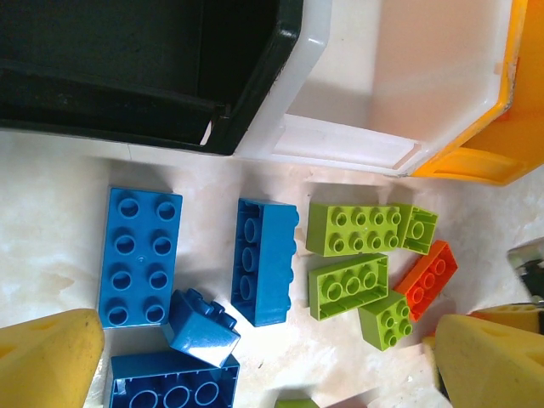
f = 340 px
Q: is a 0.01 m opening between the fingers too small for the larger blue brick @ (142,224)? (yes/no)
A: Yes.
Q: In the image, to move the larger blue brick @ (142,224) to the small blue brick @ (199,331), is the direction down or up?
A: Down.
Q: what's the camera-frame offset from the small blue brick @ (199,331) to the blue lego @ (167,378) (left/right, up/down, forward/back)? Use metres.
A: Left 0.019 m, then down 0.028 m, then forward 0.011 m.
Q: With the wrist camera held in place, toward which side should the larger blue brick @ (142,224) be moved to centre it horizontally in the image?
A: Right.
